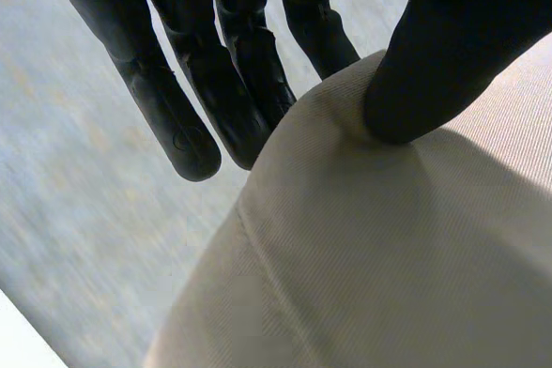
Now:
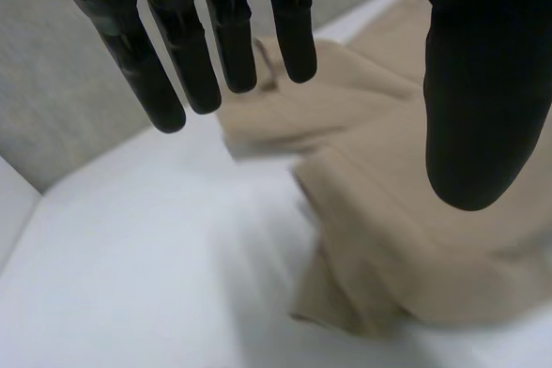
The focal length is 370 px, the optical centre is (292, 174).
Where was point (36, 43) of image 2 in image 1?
[125, 273]
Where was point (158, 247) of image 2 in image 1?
out of view
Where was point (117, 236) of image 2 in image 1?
out of view
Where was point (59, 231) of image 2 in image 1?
out of view
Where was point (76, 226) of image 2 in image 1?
out of view
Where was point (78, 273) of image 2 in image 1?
out of view
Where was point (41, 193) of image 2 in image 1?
out of view
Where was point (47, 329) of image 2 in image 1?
out of view
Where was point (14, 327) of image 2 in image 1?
out of view
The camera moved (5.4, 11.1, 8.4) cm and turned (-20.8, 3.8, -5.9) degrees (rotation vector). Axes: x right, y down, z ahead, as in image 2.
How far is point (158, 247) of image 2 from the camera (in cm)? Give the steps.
In image 1: out of view, so can't triangulate
Depth ≈ 41.3 cm
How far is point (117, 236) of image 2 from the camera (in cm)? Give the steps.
In image 1: out of view, so can't triangulate
Depth ≈ 45.7 cm
